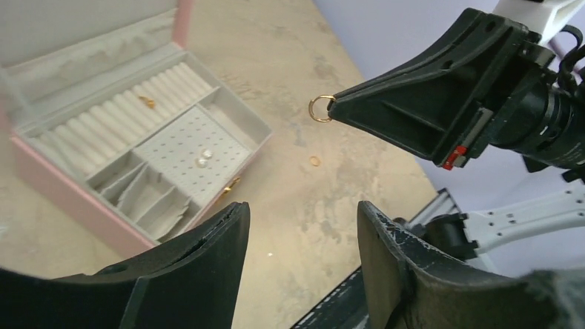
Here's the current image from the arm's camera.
I need to center on the box at [138, 138]. Shift left or right?
(a) left (b) right

a

From the fingertips, how far forward (along the gripper axis) is the box at [138, 138]?
(a) 0.37 m (b) 0.17 m

b

